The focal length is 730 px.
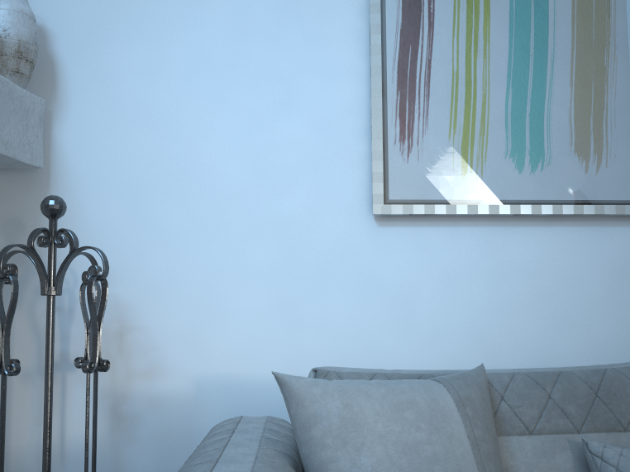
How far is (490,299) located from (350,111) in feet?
2.59

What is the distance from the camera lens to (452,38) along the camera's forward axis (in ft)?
8.15

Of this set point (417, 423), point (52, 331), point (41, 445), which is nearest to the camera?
point (417, 423)

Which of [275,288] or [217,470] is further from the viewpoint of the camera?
[275,288]

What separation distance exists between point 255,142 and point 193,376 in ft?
2.59

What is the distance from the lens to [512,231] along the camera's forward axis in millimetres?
2444

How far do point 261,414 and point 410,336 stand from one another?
0.54 m

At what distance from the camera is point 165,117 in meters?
2.46

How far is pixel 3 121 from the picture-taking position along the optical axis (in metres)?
2.17

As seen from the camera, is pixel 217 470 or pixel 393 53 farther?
pixel 393 53

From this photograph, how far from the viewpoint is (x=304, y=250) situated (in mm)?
2415

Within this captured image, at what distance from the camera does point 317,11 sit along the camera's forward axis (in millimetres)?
2516

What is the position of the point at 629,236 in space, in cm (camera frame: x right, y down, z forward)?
(107, 0, 246)

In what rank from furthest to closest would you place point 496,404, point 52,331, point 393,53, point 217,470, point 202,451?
1. point 393,53
2. point 52,331
3. point 496,404
4. point 202,451
5. point 217,470

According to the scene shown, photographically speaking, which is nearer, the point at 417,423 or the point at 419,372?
the point at 417,423

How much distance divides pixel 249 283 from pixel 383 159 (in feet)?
1.97

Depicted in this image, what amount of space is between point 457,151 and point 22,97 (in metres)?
1.37

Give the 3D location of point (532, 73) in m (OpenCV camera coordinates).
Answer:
(0.74, -0.55, 2.48)

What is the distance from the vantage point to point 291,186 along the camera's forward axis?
244 centimetres

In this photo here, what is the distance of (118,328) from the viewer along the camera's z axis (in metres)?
2.37

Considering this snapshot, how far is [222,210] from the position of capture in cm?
242

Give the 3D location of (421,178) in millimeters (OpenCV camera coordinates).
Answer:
(353, -189, 2422)

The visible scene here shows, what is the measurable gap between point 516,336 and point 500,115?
746 mm
